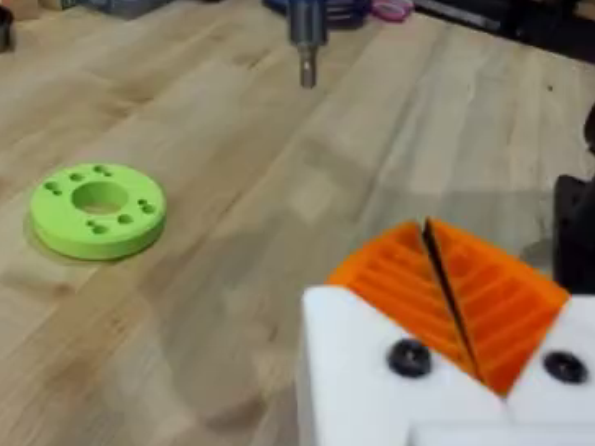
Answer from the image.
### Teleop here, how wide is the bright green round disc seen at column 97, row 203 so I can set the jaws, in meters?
0.086

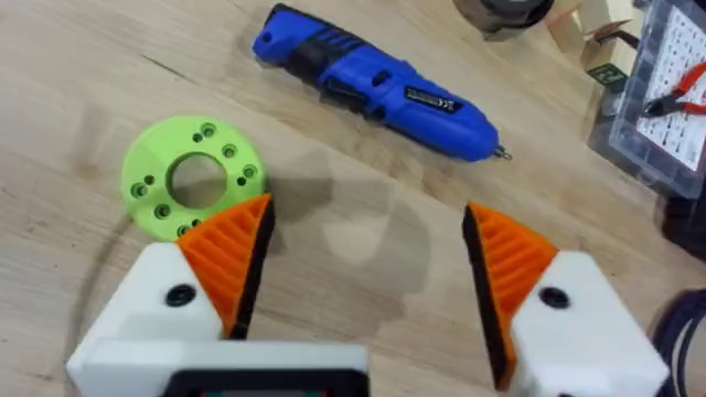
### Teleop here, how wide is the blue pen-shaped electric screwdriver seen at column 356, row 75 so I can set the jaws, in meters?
0.047

